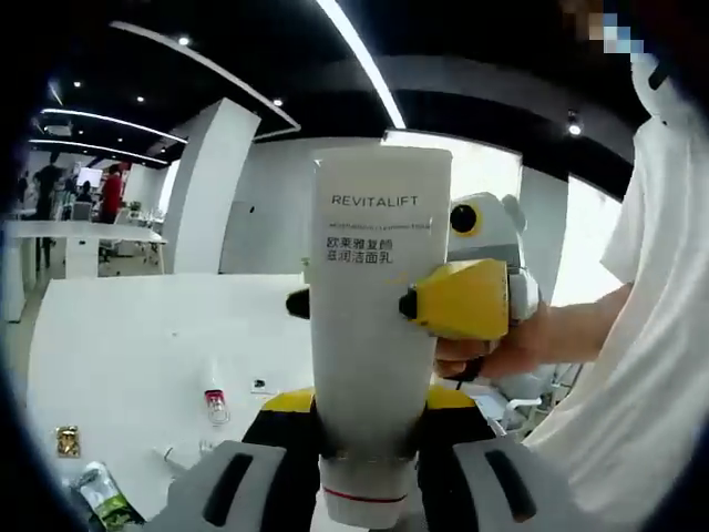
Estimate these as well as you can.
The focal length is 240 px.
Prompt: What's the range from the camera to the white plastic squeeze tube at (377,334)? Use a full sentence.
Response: In camera coordinates, the white plastic squeeze tube at (377,334) has a depth of 0.07 m.

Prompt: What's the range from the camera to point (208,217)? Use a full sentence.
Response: In camera coordinates, point (208,217) has a depth of 2.26 m.

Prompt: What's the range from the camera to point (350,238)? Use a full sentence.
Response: In camera coordinates, point (350,238) has a depth of 0.07 m.

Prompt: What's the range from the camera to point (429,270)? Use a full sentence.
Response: In camera coordinates, point (429,270) has a depth of 0.07 m.

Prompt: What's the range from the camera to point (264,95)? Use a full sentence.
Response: In camera coordinates, point (264,95) has a depth of 1.94 m.

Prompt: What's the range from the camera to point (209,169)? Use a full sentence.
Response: In camera coordinates, point (209,169) has a depth of 2.01 m.

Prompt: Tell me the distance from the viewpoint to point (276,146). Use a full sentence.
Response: The range from the camera to point (276,146) is 3.02 m.

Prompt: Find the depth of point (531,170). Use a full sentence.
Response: In camera coordinates, point (531,170) has a depth of 2.08 m.

